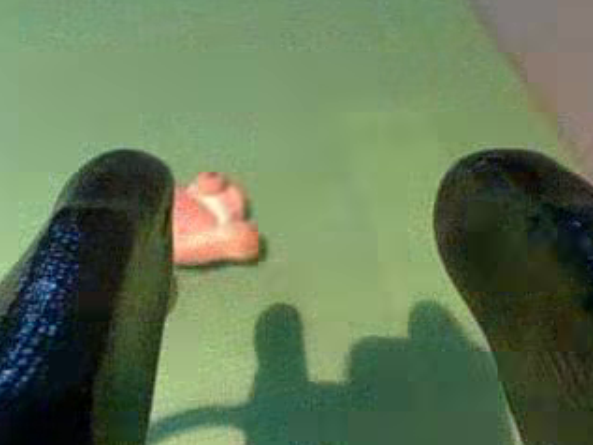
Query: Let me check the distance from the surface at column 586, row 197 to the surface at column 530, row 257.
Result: 0.9 cm
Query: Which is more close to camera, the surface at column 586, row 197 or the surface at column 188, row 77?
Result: the surface at column 586, row 197
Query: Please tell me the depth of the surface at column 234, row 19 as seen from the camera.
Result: 31.3 cm
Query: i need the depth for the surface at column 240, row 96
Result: 29.1 cm
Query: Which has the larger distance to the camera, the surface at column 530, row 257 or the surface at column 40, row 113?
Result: the surface at column 40, row 113
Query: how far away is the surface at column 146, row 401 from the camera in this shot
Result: 8.1 cm
